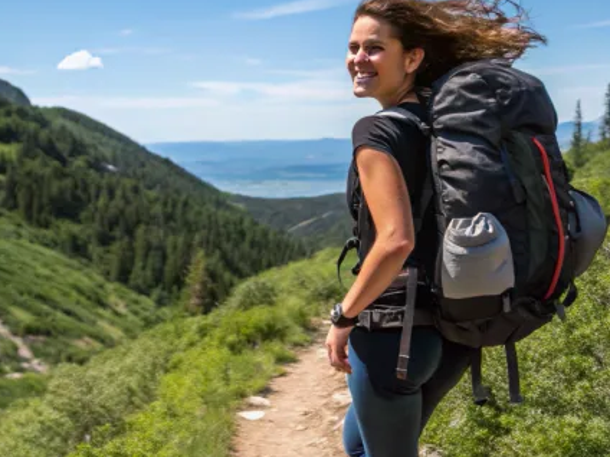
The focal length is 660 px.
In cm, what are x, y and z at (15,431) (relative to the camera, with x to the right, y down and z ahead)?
(-461, 324, 995)

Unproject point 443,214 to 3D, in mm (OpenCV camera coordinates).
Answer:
(505, -46, 2465)

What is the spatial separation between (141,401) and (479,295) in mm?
7756

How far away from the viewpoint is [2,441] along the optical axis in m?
9.53

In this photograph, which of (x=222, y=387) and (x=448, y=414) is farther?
(x=222, y=387)

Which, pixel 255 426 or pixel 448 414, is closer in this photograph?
pixel 448 414

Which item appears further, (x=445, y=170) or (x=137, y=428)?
(x=137, y=428)

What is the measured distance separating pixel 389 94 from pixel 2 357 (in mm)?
75143

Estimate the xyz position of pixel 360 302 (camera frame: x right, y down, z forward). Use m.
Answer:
(0.21, 0.29, 2.55)

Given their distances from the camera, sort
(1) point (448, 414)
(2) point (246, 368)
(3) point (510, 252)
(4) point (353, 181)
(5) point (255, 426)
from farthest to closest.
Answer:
(2) point (246, 368)
(5) point (255, 426)
(1) point (448, 414)
(4) point (353, 181)
(3) point (510, 252)

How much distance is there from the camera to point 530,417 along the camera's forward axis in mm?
3984

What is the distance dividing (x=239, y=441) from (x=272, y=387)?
216cm

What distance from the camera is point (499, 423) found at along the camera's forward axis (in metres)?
4.58

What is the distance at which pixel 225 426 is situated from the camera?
279 inches

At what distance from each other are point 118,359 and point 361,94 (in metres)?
13.9

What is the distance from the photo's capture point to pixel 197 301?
51.1m

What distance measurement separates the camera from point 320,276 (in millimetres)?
17541

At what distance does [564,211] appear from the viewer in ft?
8.42

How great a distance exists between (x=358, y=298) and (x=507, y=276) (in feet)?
1.78

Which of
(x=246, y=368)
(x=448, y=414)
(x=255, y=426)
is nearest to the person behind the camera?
(x=448, y=414)

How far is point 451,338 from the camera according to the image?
8.47ft

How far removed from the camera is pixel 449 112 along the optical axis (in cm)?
252

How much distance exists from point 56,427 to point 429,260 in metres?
6.80
